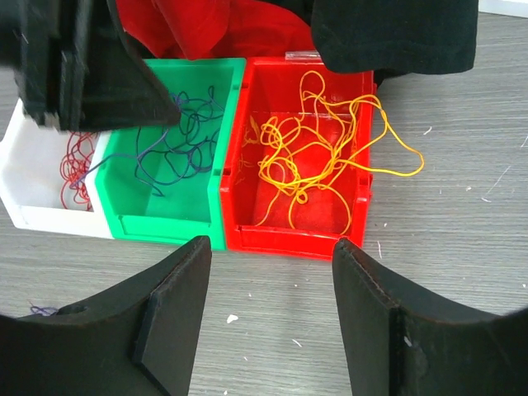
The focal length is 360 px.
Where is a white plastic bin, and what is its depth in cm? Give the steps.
Location: (31, 148)
Endpoints: (14, 112), (72, 234)
Size in the image = √((72 - 14)² + (234 - 112)²) = 135 px
True size ≈ 14.2 cm
Depth = focal length × true size / size in the image = 360 × 14.2 / 135 = 37.9 cm
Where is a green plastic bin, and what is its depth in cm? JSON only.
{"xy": [148, 218], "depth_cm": 33.7}
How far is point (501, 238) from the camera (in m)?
0.319
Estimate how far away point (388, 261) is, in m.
0.330
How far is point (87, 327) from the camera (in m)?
0.054
